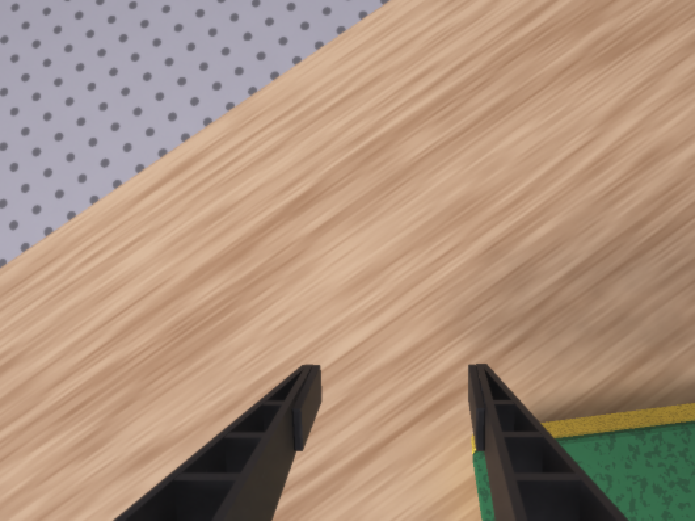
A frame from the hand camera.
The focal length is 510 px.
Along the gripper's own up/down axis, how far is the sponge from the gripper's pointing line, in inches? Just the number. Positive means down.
+1.5

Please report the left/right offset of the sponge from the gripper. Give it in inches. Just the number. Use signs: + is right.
+3.5

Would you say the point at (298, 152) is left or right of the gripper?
left

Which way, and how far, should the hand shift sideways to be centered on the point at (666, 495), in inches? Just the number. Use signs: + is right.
+3.5

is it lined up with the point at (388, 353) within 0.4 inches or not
no

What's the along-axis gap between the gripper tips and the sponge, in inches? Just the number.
0.7

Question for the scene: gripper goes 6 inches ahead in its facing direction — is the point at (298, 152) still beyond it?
no

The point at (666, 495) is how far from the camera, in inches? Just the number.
6.7

